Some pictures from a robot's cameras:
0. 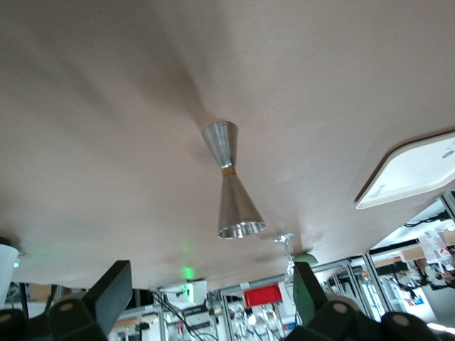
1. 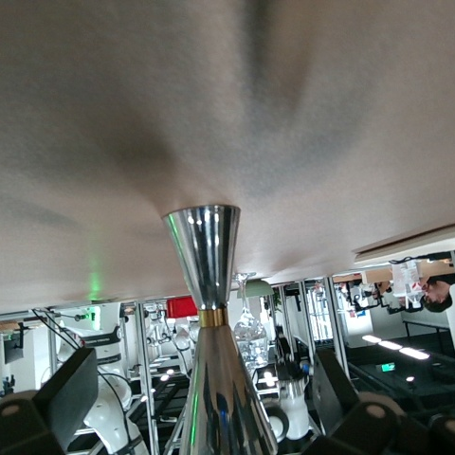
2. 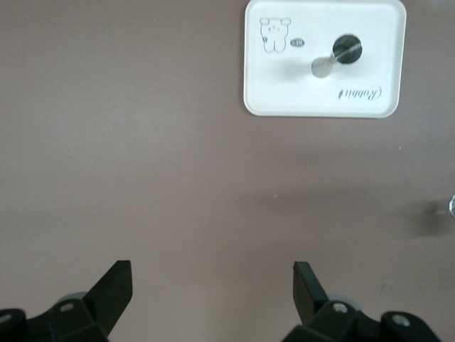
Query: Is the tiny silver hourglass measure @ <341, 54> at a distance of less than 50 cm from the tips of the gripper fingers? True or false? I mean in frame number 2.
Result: true
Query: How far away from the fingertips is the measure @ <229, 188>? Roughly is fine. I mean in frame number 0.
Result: 12 cm
